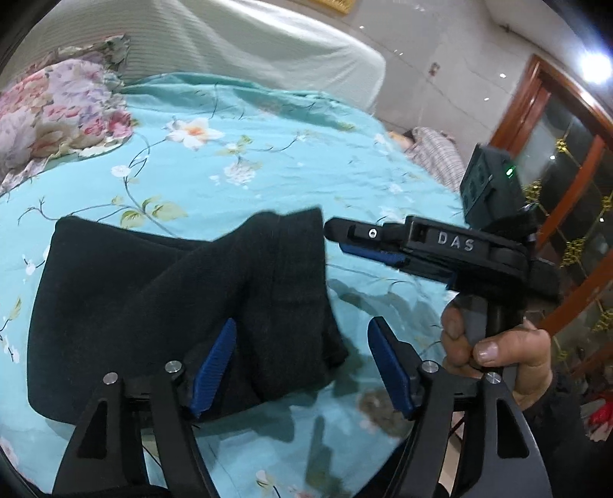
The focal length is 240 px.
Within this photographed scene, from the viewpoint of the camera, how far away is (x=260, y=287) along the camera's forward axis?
14.3cm

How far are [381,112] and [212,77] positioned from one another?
1.077m

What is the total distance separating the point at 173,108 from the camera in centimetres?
37.2

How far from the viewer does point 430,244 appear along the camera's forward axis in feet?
0.356

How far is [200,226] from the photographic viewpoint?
0.245 m

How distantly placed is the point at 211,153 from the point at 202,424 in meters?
0.371

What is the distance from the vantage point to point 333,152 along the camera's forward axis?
17.92 inches

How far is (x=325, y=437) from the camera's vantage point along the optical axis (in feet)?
0.472

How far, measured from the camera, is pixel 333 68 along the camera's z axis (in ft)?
1.899

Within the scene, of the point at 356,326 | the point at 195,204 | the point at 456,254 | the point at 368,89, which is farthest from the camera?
the point at 368,89

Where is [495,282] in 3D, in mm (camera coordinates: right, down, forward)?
(116, 16, 106)

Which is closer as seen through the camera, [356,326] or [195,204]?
[356,326]

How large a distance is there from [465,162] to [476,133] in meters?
0.274

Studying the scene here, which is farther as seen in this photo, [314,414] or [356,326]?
[356,326]

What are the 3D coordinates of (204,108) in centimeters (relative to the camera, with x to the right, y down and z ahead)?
(-21.2, -32.4, 40.9)

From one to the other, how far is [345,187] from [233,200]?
192 mm

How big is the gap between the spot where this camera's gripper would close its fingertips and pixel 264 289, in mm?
30

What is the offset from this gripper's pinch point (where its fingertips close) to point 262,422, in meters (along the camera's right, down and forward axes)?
(-0.028, 0.087, 0.011)

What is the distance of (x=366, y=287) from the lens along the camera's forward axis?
24.9 centimetres

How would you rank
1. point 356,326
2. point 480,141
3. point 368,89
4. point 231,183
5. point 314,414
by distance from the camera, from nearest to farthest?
point 314,414
point 356,326
point 231,183
point 368,89
point 480,141

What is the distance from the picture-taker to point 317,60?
534 millimetres

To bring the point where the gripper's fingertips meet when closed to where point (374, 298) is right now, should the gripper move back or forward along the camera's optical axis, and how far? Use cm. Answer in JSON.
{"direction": "forward", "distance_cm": 11.1}

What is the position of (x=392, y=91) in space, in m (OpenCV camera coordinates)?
(0.508, -0.929, 1.012)

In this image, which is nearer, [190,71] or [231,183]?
[231,183]

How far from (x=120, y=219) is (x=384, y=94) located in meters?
1.356

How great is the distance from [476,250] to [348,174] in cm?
34.8

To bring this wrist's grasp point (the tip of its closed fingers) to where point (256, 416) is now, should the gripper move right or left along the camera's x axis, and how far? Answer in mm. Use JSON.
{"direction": "left", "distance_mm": 33}
